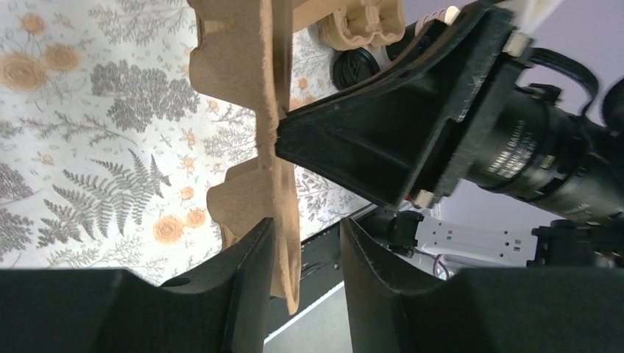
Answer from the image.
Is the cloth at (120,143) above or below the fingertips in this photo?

above

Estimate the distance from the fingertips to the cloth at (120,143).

352 millimetres

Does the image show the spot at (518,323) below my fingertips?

yes

